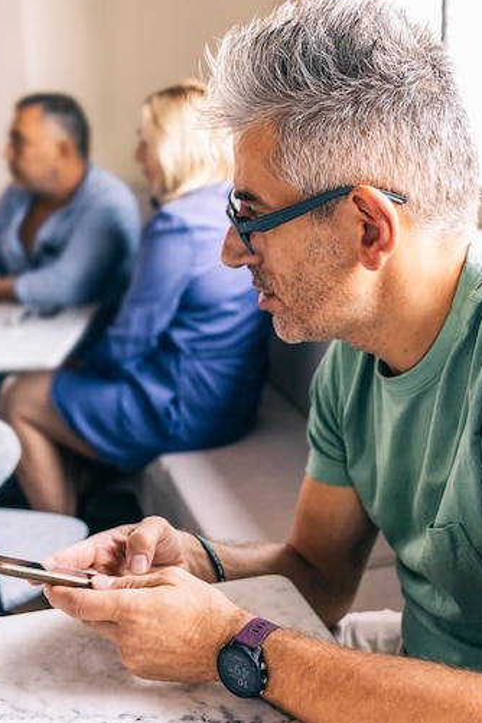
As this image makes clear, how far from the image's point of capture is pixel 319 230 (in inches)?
43.8

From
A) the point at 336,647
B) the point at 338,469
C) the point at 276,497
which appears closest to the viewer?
the point at 336,647

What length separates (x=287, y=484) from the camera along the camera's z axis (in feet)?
8.03

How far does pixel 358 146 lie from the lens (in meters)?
1.07

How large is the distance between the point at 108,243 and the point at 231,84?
7.54 feet

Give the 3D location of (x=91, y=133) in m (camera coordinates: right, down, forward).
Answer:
(-0.65, -0.99, 4.23)

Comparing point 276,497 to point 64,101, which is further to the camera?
point 64,101

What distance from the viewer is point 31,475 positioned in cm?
297

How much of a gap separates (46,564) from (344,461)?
0.47 metres

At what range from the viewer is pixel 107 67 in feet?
13.7

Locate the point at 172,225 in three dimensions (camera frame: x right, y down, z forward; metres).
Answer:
(-0.19, -0.38, 2.70)

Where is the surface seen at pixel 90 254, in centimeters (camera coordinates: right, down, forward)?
(-52, -37, 332)

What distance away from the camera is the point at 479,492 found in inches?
40.9

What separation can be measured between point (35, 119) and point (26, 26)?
81 centimetres

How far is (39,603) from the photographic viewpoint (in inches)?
90.1

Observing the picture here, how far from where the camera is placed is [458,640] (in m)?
1.19

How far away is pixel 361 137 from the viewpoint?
1.07m

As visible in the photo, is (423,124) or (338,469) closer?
(423,124)

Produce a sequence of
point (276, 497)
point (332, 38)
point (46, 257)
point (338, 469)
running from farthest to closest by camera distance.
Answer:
point (46, 257) → point (276, 497) → point (338, 469) → point (332, 38)

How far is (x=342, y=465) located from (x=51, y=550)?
2.93ft

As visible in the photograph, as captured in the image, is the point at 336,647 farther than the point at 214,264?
No

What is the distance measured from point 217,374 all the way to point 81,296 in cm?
69

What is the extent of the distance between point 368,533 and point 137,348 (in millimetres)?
1508
